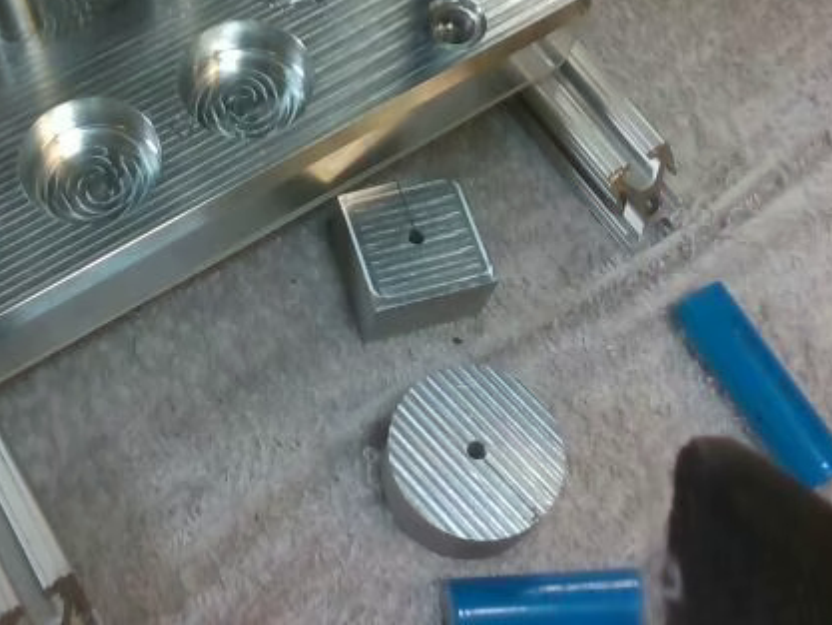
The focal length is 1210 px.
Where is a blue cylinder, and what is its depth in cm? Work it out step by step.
Location: (563, 596)
Opposite edges: (441, 597), (643, 597)
Apparent size = 643 - 441 = 202 px
Physical size: about 5.5 cm
Distance from the camera = focal length * physical size / apparent size = 1210 * 5.5 / 202 = 32.9 cm
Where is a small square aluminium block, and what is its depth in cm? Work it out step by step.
Location: (414, 256)
Opposite edges: (394, 184), (432, 325)
Apparent size = sqrt((432 - 394)^2 + (325 - 184)^2) = 146 px
Physical size: about 4.5 cm
Distance from the camera = focal length * physical size / apparent size = 1210 * 4.5 / 146 = 37.3 cm
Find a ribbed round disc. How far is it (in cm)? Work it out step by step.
Location: (475, 456)
Opposite edges: (402, 528), (534, 395)
Apparent size = sqrt((534 - 402)^2 + (528 - 395)^2) = 187 px
Physical size: about 5.3 cm
Distance from the camera = focal length * physical size / apparent size = 1210 * 5.3 / 187 = 34.3 cm
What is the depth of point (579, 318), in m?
0.39
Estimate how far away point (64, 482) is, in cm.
36.2
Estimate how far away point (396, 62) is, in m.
0.36
